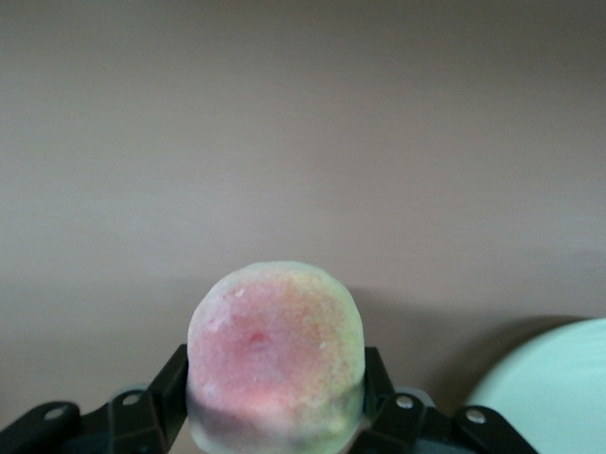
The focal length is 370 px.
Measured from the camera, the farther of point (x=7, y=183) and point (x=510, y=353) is point (x=7, y=183).
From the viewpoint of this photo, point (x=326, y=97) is 11.0 inches away.
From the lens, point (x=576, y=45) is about 10.7 inches away.
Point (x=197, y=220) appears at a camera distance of 10.8 inches.
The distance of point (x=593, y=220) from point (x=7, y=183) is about 17.3 inches.
